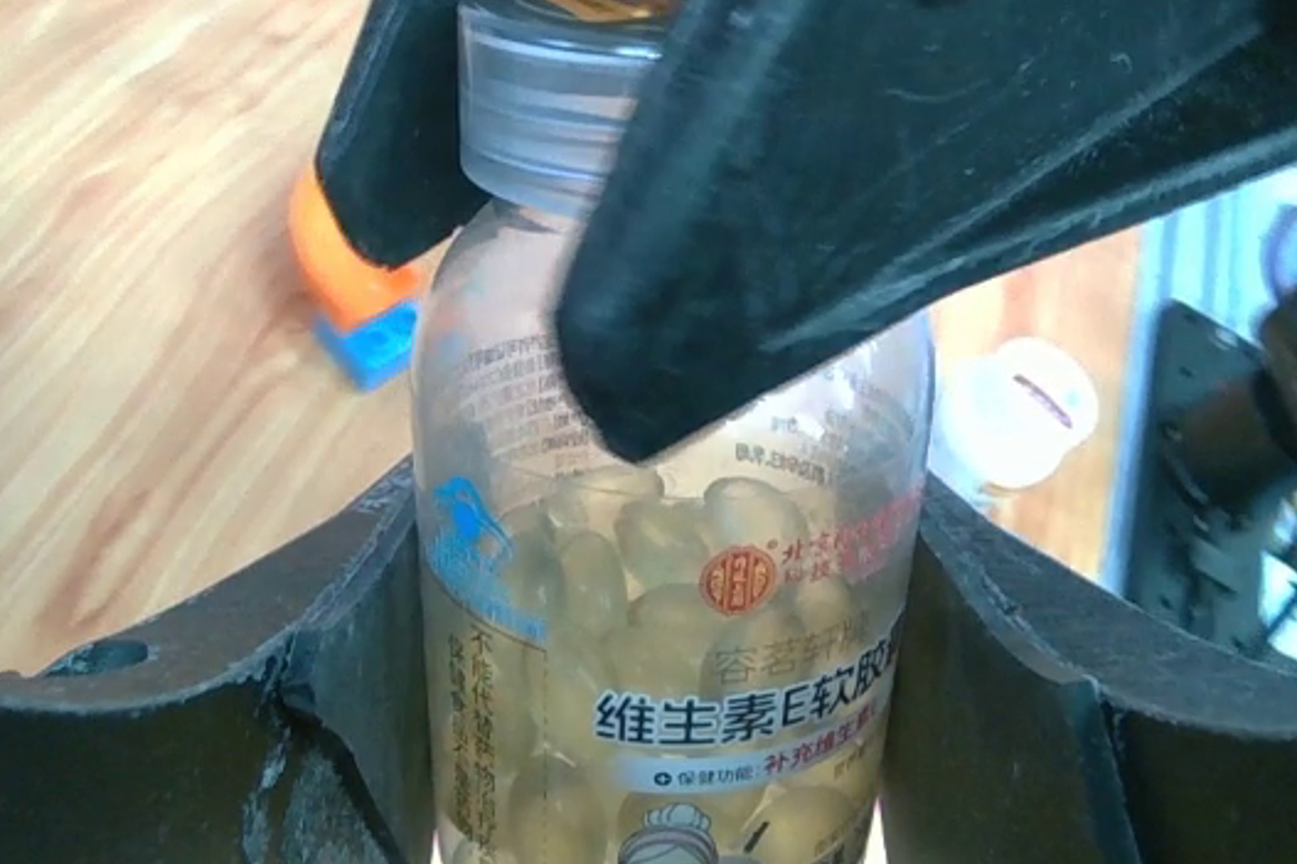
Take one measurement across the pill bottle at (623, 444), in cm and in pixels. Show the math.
Actual size ≈ 4.7 cm
Edges: (414, 444), (926, 444)
Apparent size = 926 - 414 = 512 px
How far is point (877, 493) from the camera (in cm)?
9.4
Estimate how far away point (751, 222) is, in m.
0.064
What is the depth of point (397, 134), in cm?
9.9
